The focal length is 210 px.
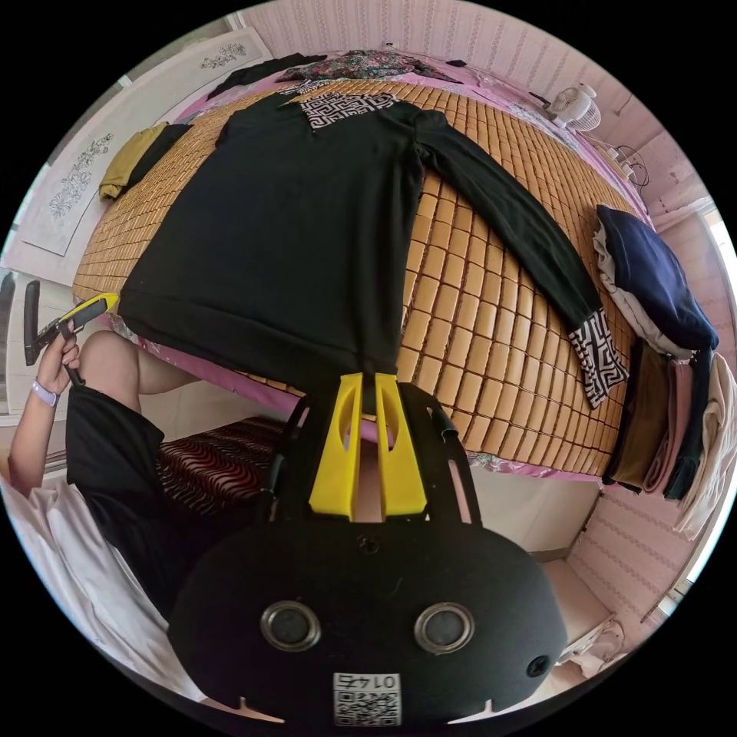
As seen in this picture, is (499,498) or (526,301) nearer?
(526,301)

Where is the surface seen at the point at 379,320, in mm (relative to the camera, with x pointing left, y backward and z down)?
(-9, -202, -53)

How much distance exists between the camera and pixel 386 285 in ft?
0.661

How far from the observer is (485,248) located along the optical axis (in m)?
0.215

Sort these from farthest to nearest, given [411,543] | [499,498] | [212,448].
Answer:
1. [499,498]
2. [212,448]
3. [411,543]

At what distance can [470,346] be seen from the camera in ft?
0.709

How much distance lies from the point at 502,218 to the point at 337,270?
231 millimetres

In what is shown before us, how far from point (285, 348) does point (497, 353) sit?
0.226 m

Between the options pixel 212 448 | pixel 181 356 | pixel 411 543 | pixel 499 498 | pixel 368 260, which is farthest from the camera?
pixel 499 498

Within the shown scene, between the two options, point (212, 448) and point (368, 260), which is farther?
point (212, 448)

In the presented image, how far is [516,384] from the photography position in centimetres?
21.3

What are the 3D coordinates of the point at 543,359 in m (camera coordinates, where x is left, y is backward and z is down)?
(-0.212, -0.212, -0.019)

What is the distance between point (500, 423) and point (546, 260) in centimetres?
23.3

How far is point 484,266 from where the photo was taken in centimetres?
21.6

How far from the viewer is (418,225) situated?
217 mm

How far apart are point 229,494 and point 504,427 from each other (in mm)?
414

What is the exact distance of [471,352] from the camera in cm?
21.5

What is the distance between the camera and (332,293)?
0.203 m

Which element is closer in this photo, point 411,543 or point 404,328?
point 411,543

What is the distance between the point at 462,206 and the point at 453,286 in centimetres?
12.7

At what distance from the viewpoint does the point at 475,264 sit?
216 mm

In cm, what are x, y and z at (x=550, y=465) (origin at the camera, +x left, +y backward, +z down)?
(-24.2, -21.3, 12.1)

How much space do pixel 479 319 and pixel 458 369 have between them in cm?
6.2
